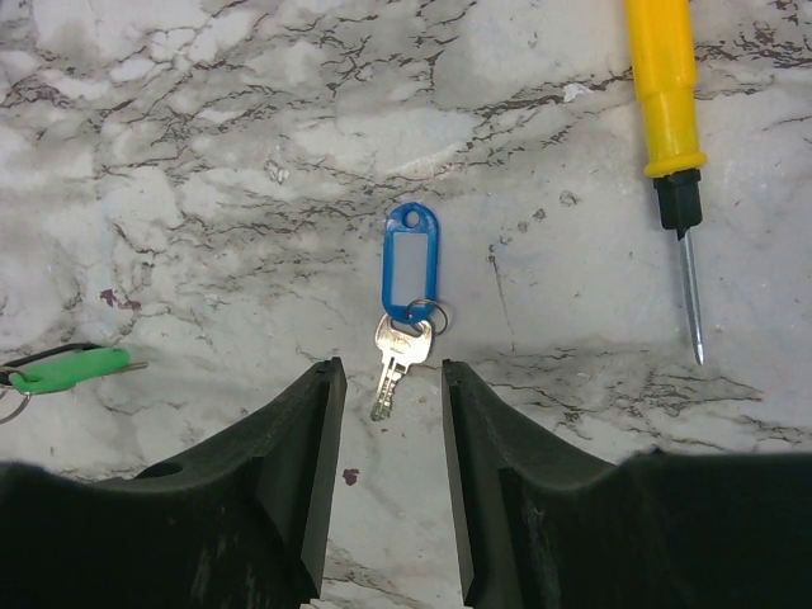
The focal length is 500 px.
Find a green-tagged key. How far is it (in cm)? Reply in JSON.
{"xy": [57, 374], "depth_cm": 21.5}
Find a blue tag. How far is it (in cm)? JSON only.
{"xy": [412, 229], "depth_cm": 20.1}
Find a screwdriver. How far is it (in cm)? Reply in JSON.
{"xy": [664, 64], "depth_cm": 15.5}
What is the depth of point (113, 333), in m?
0.254
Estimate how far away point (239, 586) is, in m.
0.067
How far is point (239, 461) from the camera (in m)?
0.076
